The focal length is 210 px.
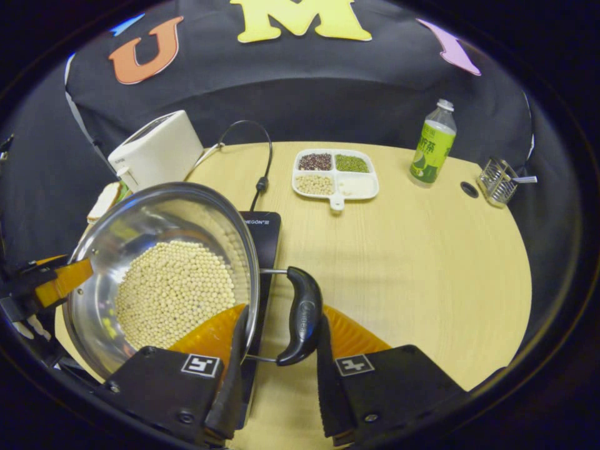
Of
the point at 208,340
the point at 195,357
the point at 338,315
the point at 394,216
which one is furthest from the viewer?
the point at 394,216

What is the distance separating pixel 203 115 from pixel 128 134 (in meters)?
0.344

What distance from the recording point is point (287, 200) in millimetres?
354

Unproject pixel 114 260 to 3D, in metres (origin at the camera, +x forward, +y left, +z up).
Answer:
(0.187, 0.258, -0.055)

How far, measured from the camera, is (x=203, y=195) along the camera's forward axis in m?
0.182

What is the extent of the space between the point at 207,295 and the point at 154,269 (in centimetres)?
9.1

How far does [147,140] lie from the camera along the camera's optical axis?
0.854 feet

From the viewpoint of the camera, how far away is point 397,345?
18.9 cm

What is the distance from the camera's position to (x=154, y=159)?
11.55 inches

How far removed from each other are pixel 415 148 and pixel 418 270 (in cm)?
52.0

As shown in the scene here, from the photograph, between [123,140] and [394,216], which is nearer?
[394,216]

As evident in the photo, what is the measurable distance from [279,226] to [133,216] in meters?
0.198

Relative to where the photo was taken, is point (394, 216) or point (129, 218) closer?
point (129, 218)

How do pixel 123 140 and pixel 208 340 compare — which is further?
pixel 123 140

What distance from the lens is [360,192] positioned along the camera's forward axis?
0.338m

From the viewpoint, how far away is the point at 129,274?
19.2cm

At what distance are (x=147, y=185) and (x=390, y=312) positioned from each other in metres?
0.491

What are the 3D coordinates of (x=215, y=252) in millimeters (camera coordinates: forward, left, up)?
(217, 98, -36)

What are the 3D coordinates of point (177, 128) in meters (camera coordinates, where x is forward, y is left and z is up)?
(0.348, 0.272, 0.258)

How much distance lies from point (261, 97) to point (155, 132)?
326mm

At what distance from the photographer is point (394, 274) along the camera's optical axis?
0.257 m

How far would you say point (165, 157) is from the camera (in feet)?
1.066

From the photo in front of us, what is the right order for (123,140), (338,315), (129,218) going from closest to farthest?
(338,315), (129,218), (123,140)
